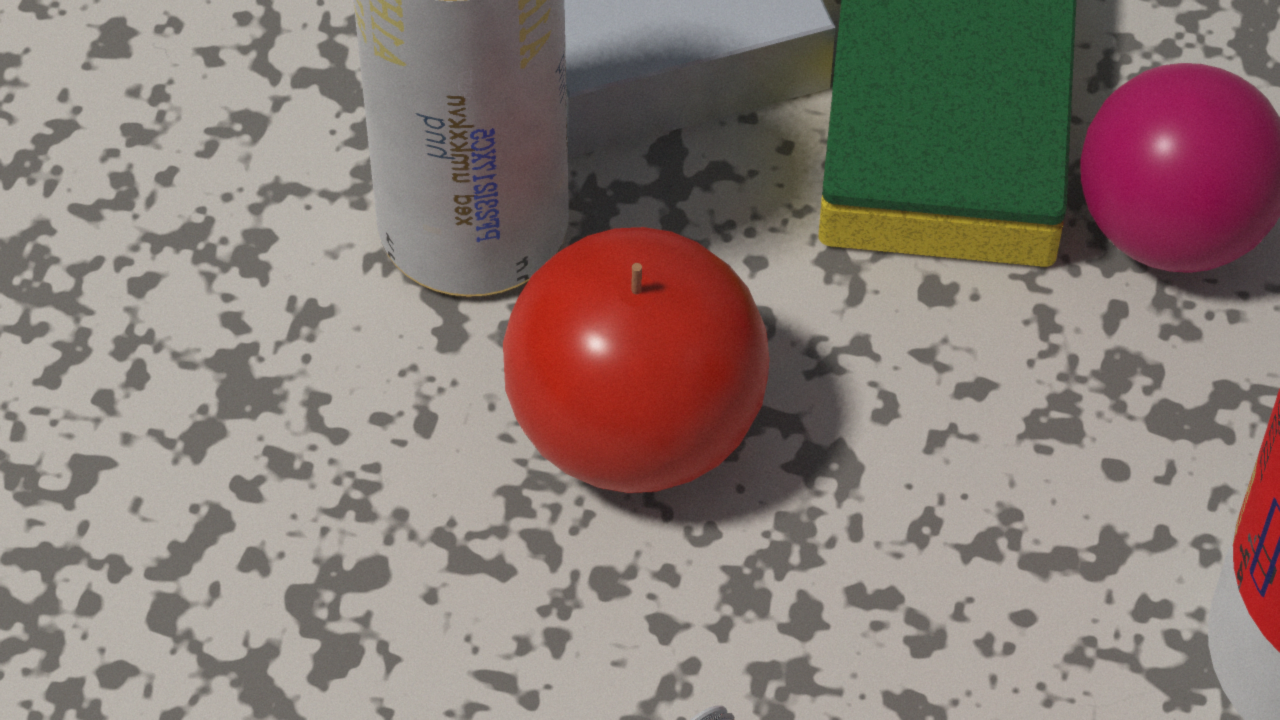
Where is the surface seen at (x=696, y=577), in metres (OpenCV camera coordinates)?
(0.015, 0.056, 0.828)

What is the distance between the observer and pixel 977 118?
87.8 cm

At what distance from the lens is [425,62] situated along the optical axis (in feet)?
2.585

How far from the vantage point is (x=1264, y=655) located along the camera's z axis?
0.779 meters

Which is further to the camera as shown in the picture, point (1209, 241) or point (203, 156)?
point (203, 156)

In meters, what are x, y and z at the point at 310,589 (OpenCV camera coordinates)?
(-0.085, 0.059, 0.825)

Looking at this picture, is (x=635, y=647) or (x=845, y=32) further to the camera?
(x=845, y=32)

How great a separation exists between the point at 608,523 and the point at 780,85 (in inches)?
5.82

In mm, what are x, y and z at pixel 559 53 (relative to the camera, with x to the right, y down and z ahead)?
(-20, -78, 813)

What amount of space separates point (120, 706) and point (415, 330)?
5.29 inches

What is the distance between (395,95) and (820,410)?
0.477 ft

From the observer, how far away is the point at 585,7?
0.895 metres

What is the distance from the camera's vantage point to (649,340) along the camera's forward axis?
79.4 cm

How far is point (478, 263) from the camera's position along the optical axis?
858 millimetres

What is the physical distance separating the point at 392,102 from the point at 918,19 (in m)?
0.169

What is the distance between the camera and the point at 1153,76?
85.5 cm

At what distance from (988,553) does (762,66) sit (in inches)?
6.22

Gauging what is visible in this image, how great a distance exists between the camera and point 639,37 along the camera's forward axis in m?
0.890

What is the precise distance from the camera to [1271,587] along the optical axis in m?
0.759

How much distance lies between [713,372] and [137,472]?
6.30 inches
